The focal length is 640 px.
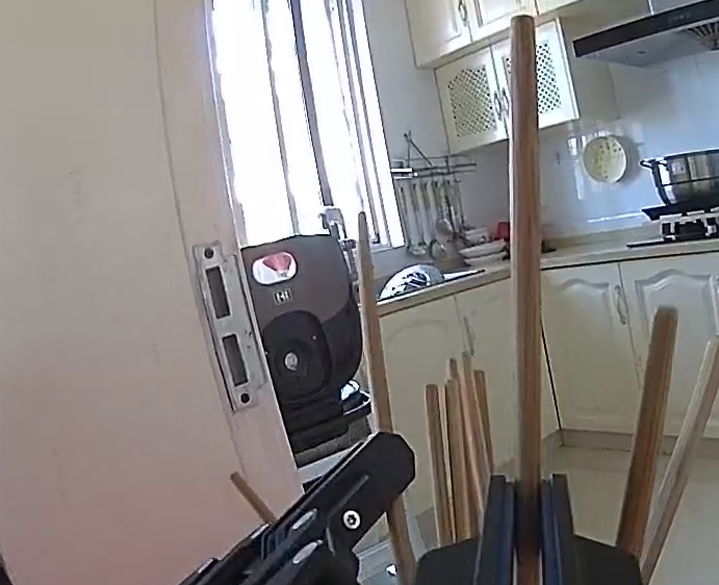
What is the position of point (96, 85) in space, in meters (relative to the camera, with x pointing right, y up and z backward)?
(-0.221, 0.164, -0.473)

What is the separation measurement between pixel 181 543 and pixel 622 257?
6.352ft

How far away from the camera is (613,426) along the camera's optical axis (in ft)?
7.396

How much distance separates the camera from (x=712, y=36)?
191.6 cm

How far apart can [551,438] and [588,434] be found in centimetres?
15.4

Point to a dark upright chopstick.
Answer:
(523,210)

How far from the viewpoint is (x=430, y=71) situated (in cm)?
293.7

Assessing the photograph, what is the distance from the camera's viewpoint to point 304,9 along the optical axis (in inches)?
108.24

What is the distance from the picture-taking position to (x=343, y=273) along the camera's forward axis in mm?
1011

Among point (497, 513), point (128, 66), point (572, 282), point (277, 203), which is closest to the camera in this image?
point (497, 513)

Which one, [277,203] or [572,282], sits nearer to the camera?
[572,282]

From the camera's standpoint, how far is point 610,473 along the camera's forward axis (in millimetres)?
2067

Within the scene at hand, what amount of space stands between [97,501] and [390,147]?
249.0 cm

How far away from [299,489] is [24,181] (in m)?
0.352

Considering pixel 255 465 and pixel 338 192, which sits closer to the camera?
pixel 255 465

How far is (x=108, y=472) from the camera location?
0.459 m

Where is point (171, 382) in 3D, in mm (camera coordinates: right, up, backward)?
(-154, -68, -501)

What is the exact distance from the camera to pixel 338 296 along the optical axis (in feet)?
3.249
